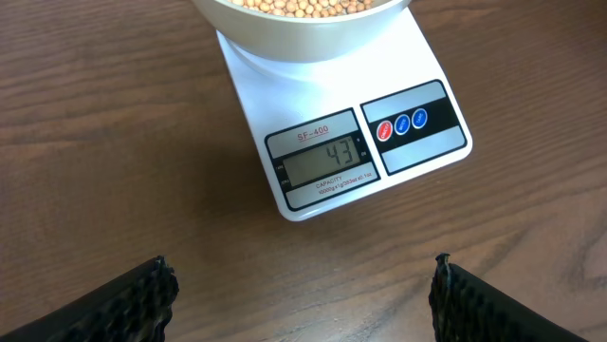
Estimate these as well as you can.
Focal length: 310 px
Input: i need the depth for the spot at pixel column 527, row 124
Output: About 0.251 metres.
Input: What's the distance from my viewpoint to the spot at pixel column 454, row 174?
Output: 0.236 metres or so.
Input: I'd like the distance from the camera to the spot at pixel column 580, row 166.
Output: Its depth is about 0.243 metres.
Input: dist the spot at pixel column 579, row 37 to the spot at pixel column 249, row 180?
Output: My estimate is 0.320 metres.
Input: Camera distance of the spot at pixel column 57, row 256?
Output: The camera is 0.205 metres from the spot at pixel column 57, row 256.
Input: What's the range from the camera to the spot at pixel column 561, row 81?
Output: That's 0.264 metres.
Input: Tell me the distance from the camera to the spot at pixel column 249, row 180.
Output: The spot at pixel column 249, row 180 sits about 0.226 metres away.
